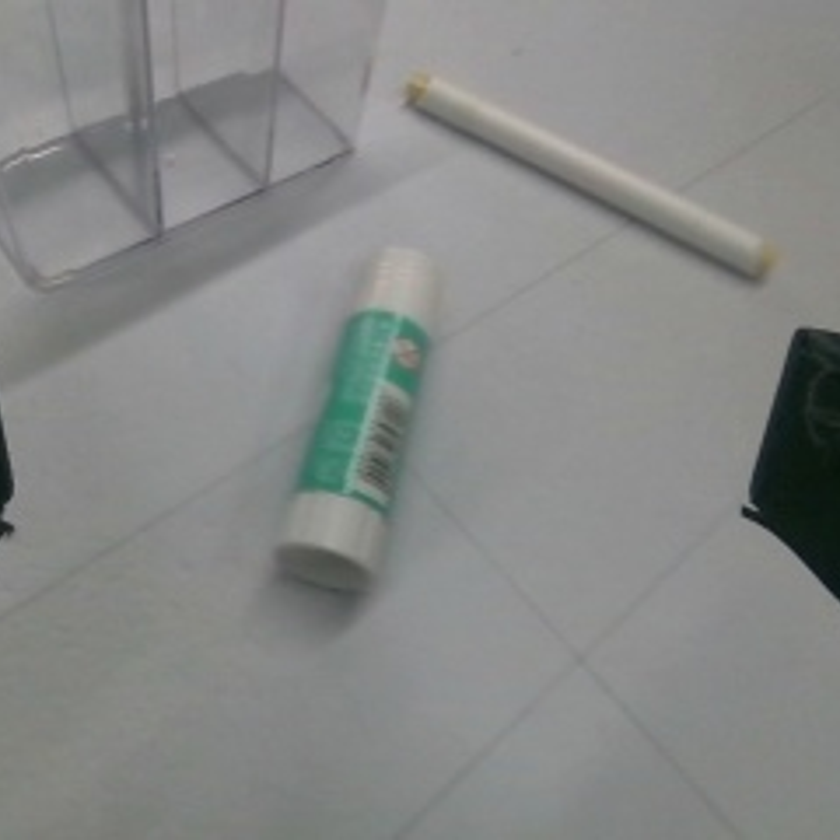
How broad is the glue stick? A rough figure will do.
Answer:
About 2 cm
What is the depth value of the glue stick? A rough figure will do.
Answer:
About 19 cm
